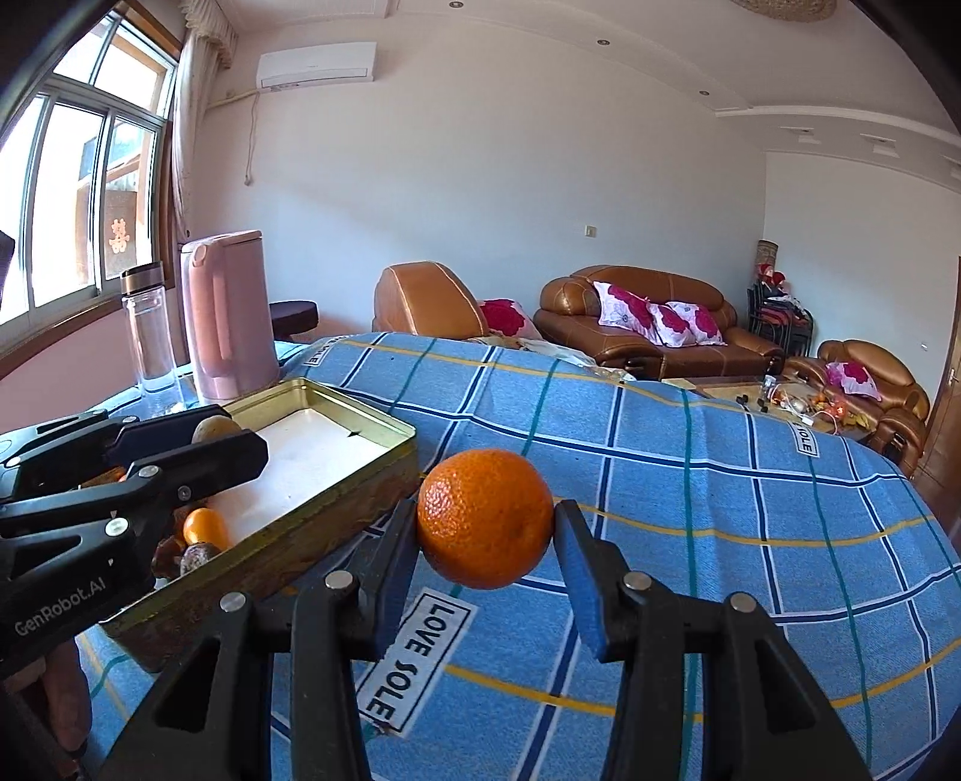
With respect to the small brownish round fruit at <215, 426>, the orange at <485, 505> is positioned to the right in the frame.
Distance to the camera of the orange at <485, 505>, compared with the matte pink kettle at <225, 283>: closer.
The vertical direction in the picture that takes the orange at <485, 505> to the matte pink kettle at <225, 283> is up.
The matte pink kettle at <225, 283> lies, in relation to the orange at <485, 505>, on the left side of it in the image.
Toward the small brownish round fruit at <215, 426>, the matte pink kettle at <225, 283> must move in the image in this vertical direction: down.
